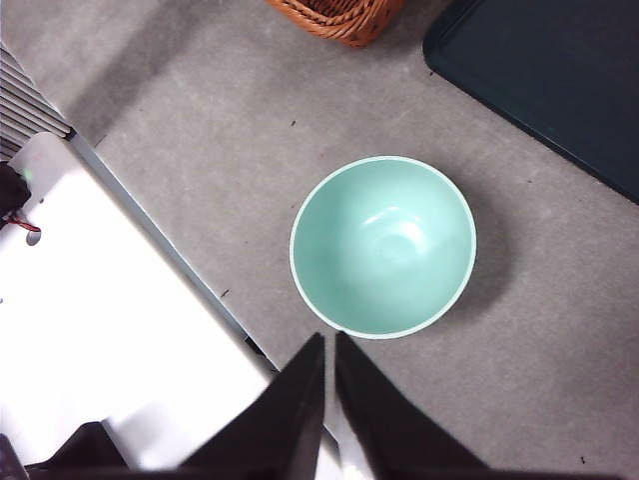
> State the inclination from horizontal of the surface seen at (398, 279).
Approximately 14 degrees.
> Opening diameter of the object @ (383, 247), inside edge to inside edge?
Approximately 0.114 meters.
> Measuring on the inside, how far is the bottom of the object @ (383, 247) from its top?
Approximately 0.048 meters.
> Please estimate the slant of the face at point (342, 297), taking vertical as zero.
Approximately 36 degrees.
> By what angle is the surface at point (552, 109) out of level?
Approximately 2 degrees.
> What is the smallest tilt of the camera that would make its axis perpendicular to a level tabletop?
Approximately 24 degrees.
